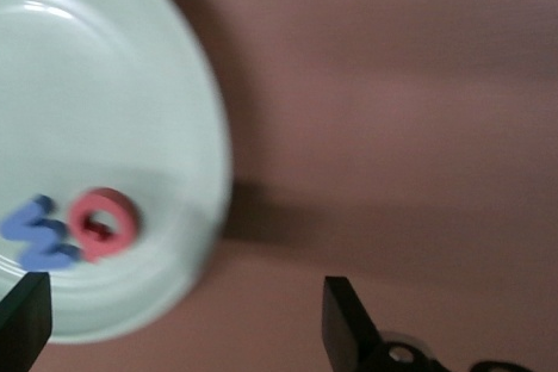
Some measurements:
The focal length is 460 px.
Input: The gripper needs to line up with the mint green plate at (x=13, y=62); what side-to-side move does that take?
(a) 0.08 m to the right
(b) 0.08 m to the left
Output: (b)
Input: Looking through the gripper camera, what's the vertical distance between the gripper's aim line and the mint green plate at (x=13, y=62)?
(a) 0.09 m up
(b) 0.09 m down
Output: (a)
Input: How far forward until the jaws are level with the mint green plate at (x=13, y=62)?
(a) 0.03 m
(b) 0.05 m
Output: (b)
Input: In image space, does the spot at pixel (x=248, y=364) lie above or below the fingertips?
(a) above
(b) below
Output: (b)
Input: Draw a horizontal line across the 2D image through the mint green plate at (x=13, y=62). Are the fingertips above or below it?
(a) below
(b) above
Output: (a)
